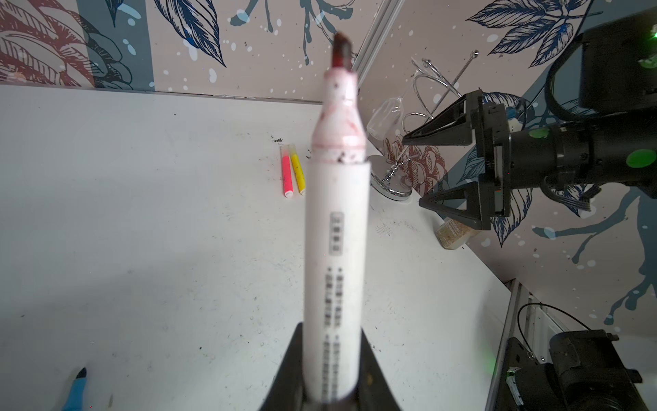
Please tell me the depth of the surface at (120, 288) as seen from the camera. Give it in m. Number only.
0.234
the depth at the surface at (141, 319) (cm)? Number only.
22.7
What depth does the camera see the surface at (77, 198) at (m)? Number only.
0.267
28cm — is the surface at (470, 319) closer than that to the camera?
no
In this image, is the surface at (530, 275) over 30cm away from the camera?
yes
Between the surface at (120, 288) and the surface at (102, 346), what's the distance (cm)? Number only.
4.9
